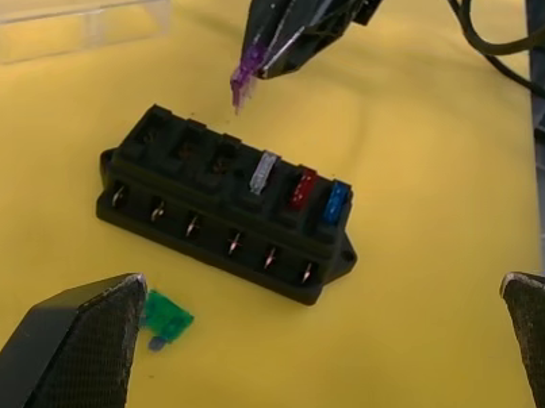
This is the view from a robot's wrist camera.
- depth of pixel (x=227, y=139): 20.7 centimeters.
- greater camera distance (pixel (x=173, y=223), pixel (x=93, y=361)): Pixel (x=173, y=223).
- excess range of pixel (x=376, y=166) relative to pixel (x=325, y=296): 5.9 centimeters.
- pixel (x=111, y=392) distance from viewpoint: 8.1 centimeters.
